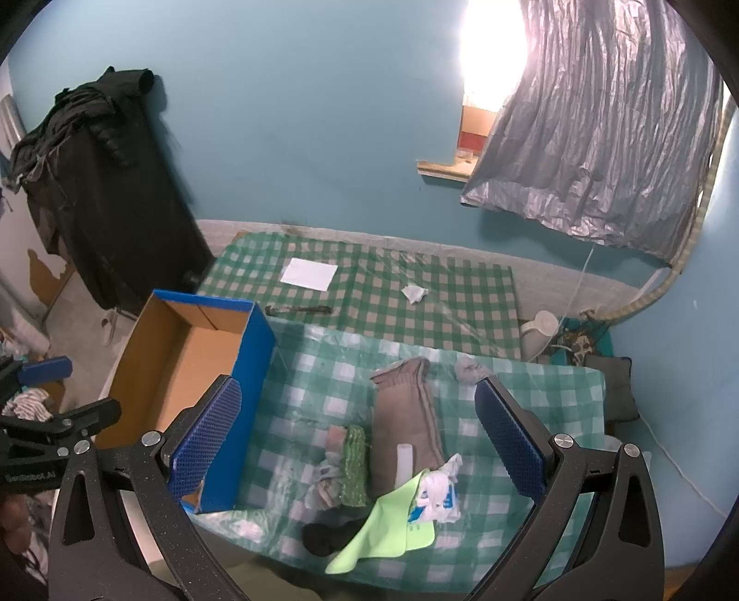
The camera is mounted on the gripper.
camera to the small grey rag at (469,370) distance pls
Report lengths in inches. 15.8 in
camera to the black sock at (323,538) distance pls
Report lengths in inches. 10.3 in
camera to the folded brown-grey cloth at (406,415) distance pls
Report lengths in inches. 13.3 in
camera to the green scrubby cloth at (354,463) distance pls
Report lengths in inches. 12.4 in
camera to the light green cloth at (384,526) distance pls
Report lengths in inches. 11.3 in
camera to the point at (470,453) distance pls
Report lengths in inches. 13.8 in
